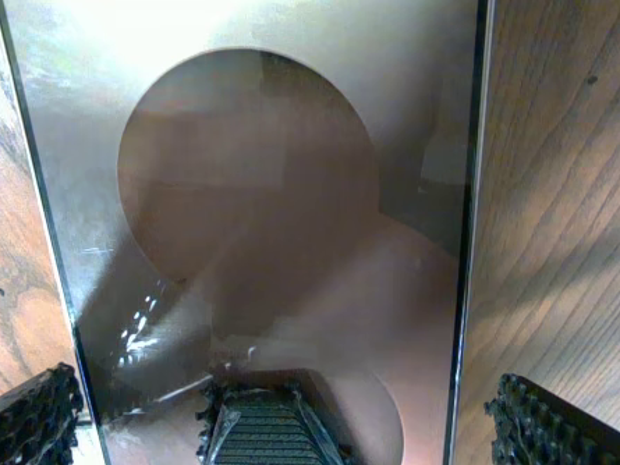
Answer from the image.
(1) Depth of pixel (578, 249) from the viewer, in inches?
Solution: Maybe 8.8 in.
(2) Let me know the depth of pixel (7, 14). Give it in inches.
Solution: 5.1 in, roughly.
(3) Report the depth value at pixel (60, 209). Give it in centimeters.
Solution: The depth is 17.8 cm.
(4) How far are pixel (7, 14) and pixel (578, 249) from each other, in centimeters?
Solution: Roughly 25.0 cm in a straight line.
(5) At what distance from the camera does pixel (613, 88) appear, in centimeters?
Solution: Close to 16.5 cm.
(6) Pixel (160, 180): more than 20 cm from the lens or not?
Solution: nope
